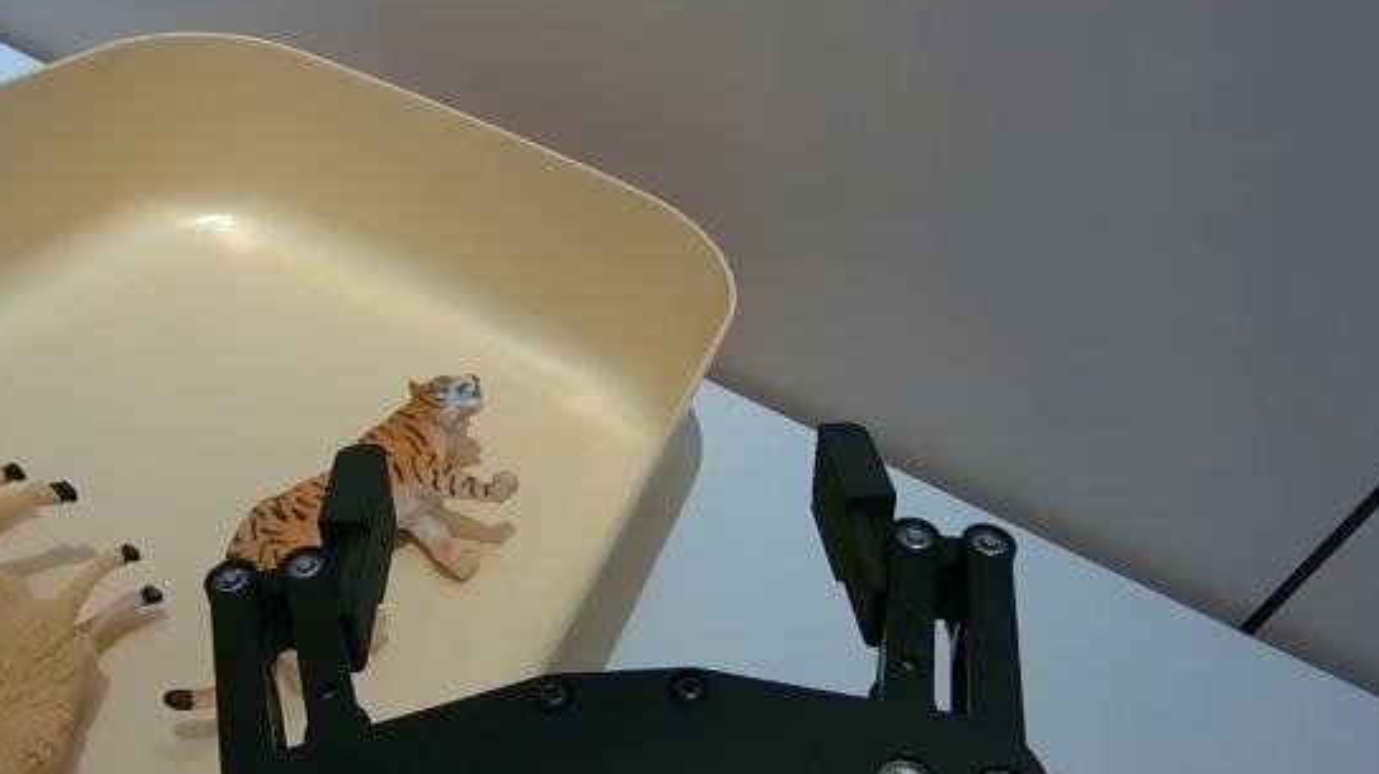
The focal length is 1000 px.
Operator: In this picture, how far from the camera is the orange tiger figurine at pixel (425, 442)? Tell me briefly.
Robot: Around 31.9 cm.
